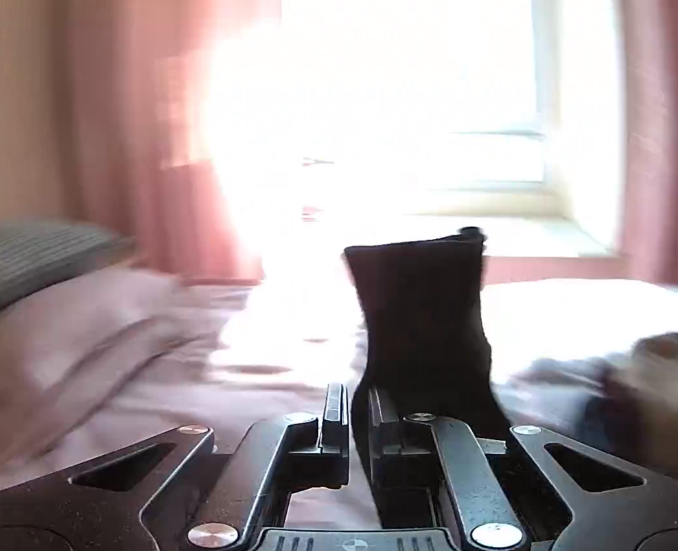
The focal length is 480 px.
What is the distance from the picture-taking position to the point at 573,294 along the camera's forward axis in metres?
0.884

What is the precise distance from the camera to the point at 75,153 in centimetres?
174.4

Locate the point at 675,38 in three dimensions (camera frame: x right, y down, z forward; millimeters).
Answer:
(1023, -731, 1085)

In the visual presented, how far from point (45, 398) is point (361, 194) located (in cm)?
181.1

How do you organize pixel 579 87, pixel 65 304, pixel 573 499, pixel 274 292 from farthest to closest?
pixel 579 87 > pixel 274 292 > pixel 65 304 > pixel 573 499

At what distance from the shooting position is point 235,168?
5.280 feet

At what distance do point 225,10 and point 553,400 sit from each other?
153.6cm

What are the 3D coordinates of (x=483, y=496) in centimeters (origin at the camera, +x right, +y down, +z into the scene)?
(2.2, 3.4, 6.6)

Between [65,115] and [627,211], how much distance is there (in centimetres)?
218.3

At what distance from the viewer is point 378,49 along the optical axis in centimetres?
203.3

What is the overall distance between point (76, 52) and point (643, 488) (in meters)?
2.071

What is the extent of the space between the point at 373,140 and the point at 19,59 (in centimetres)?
157.3

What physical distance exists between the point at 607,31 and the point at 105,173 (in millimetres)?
2041

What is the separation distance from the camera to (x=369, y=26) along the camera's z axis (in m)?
2.003

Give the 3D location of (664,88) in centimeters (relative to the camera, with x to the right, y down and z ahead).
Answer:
(98.7, -57.5, 115.6)

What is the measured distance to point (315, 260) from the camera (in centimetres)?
123.6

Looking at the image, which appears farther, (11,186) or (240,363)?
(11,186)

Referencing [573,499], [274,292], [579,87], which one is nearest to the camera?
[573,499]

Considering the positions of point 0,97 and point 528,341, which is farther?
point 0,97

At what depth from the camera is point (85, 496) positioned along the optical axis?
6.2 cm

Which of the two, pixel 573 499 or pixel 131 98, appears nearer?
pixel 573 499

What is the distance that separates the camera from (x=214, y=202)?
5.369 ft

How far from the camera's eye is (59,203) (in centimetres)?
170.4
